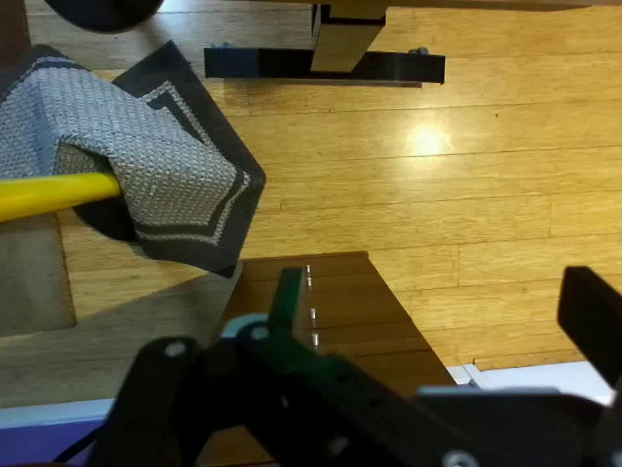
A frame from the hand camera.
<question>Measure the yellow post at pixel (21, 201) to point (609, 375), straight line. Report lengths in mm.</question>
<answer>844mm.</answer>
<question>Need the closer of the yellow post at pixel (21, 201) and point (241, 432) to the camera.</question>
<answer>Point (241, 432).</answer>
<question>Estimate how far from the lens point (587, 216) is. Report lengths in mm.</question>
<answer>1444mm.</answer>
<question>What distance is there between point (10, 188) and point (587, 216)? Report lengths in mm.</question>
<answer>1495mm.</answer>
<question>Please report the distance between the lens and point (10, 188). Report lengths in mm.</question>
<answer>758mm.</answer>
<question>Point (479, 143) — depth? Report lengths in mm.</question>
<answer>1401mm.</answer>
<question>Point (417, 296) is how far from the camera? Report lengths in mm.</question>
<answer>1472mm.</answer>
